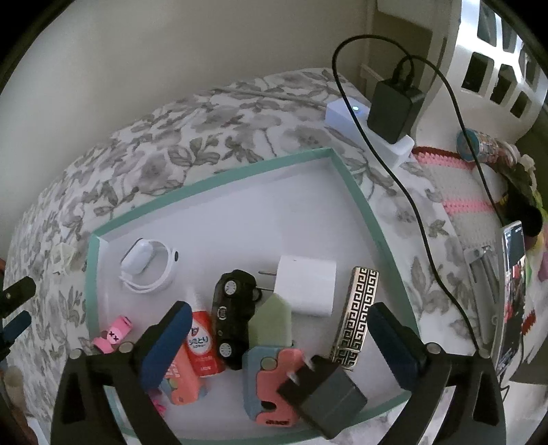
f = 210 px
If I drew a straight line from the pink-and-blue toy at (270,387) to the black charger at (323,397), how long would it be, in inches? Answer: 1.6 in
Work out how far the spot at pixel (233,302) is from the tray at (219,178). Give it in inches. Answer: 4.6 in
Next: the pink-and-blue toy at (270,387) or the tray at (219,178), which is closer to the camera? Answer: the pink-and-blue toy
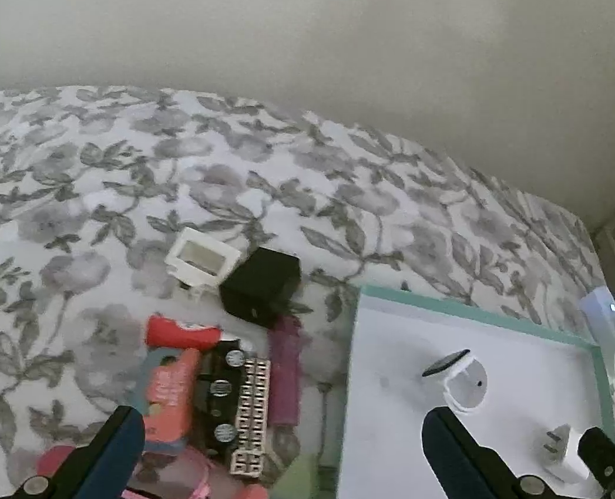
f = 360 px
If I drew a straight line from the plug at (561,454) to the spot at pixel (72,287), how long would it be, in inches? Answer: 17.0 in
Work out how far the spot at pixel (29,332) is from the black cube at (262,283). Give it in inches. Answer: 7.5 in
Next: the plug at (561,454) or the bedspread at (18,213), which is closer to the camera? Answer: the plug
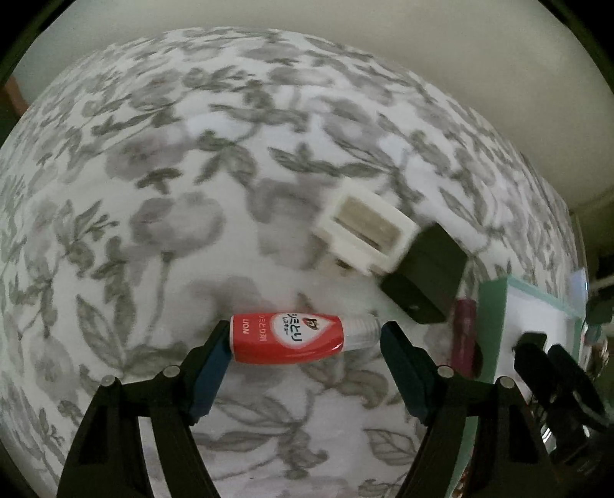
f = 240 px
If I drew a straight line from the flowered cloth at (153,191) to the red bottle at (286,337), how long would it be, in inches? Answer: 5.2 in
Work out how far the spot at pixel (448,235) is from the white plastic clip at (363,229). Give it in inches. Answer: 2.4 in
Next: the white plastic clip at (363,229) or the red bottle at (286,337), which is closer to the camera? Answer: the red bottle
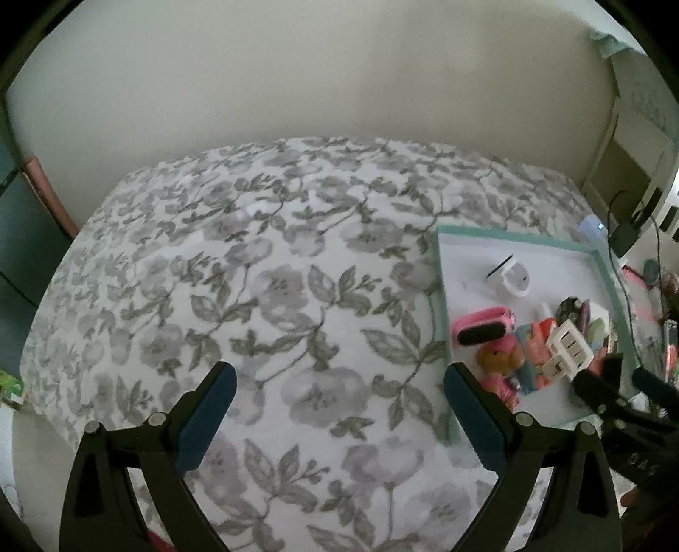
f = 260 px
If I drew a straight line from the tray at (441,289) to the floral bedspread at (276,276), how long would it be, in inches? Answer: 7.3 in
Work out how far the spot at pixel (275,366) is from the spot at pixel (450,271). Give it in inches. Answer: 8.5 in
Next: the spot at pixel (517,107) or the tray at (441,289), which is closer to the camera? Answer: the tray at (441,289)
